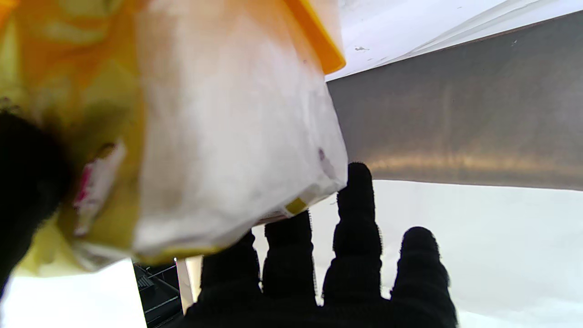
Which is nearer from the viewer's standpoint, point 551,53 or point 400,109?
point 551,53

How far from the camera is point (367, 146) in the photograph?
42.5 centimetres

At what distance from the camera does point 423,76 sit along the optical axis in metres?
0.353

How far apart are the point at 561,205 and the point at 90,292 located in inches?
56.79

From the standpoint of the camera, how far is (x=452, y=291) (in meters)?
0.367

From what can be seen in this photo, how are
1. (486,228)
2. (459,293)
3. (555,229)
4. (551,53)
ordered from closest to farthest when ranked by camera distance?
(551,53), (555,229), (486,228), (459,293)

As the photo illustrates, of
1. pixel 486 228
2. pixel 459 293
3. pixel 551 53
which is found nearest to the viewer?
pixel 551 53

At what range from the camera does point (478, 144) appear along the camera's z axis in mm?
322

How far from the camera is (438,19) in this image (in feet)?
0.741

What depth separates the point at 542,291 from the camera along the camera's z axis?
0.301 metres

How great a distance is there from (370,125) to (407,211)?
0.151 meters

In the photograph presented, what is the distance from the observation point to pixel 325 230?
19.81 inches

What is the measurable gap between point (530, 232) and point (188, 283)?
1062mm

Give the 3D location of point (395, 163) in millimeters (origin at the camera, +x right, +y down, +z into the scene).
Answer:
(170, -8, 396)

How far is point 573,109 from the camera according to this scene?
261mm

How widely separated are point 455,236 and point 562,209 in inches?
4.67

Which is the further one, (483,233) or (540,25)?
(483,233)

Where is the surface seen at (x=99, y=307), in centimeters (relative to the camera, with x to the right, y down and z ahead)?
(-80.5, 59.3, 104.7)

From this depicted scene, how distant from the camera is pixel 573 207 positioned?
275 millimetres

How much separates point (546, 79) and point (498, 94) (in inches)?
1.69

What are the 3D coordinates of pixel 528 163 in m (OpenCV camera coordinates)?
(0.287, -0.006, 0.293)

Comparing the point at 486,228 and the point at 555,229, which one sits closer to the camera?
the point at 555,229

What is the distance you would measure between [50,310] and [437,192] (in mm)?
1332
